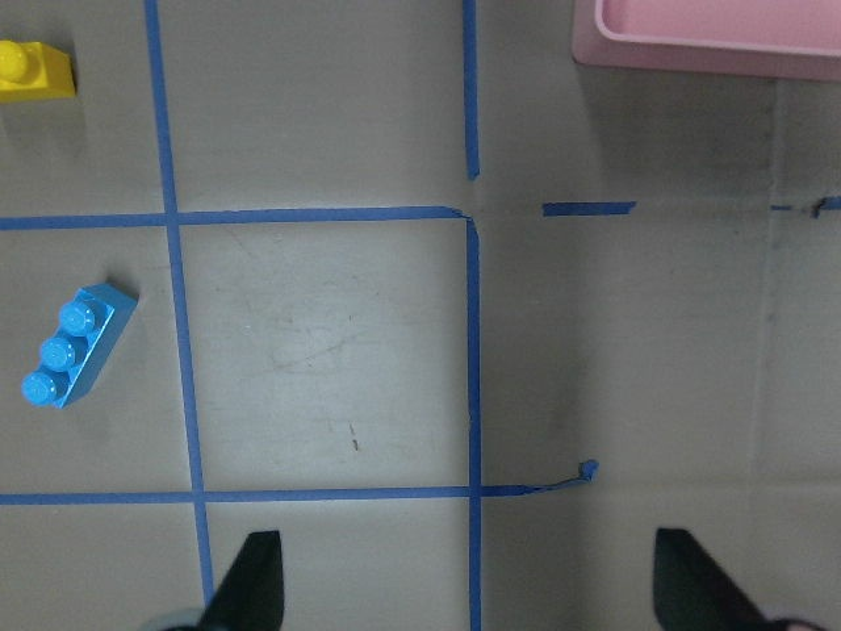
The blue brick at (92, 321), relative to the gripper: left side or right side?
left
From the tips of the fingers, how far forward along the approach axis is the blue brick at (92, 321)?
29.4 centimeters
